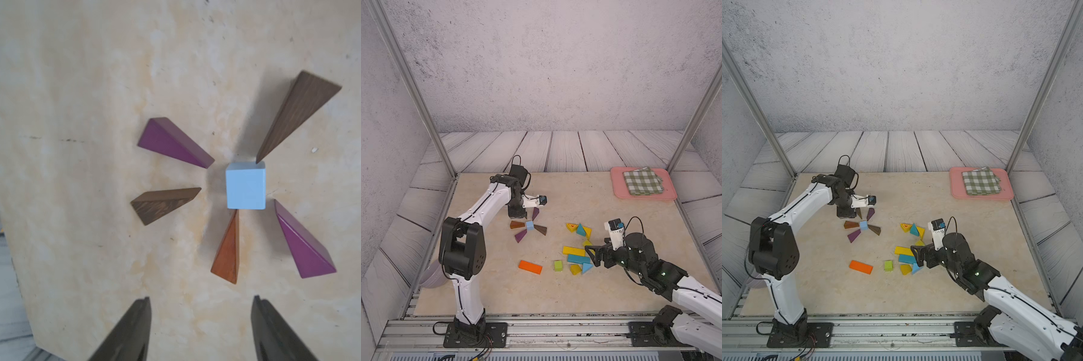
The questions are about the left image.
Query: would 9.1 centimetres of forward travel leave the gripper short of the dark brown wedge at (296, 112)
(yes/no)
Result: No.
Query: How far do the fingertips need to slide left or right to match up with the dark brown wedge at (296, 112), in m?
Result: 0.063 metres to the right.
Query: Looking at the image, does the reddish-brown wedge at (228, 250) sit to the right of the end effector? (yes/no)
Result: Yes.
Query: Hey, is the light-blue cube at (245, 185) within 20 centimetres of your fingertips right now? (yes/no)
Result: Yes.
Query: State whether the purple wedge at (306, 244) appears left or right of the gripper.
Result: Right.
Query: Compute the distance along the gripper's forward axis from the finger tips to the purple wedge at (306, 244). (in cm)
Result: 5.8 centimetres.
